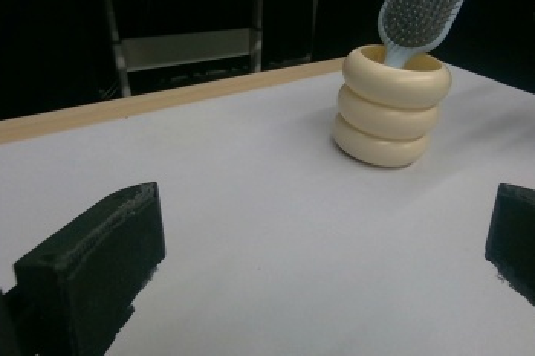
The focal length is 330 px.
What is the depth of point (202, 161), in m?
0.320
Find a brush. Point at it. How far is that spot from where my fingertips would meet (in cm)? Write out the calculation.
Where the fingertips would meet: pixel (323, 194), depth ≈ 11.4 cm
Brush: pixel (418, 14), depth ≈ 31.2 cm
Forward = object depth - fingertip depth = 31.2 - 11.4 = 19.8 cm
Right of the fingertips ≈ 10.7 cm
Down from the fingertips ≈ -15.7 cm
Straight-line distance = √(forward² + right² + down²) = √(19.8² + 10.7² + (-15.7)²) = 27.4 cm
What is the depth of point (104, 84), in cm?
151.4
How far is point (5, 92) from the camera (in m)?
1.225
